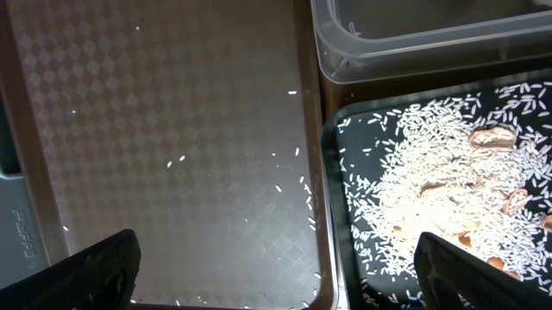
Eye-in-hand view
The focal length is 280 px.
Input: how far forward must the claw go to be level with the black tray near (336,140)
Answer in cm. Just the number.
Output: 13.3
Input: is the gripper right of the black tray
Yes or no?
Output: No
